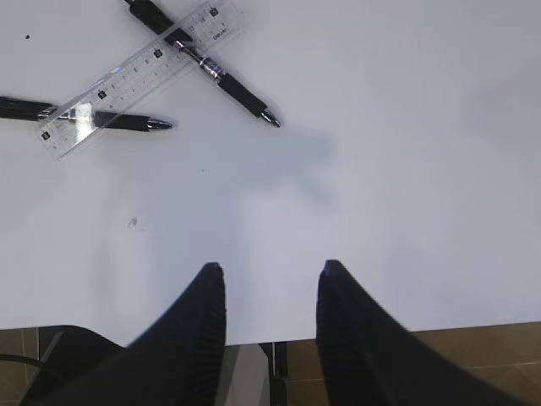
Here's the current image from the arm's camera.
Would panning the wrist camera slightly left bring the black pen at (13, 109) nearer the image centre? Answer: yes
In standard image coordinates, where y grows downward, which of the black pen at (13, 109) or the ruler at (215, 20) has the smaller y value? Answer: the ruler
Suppose the ruler at (215, 20) is moved to where the black pen at (13, 109) now sits. Which way does it go in the image, left or right? Answer: left
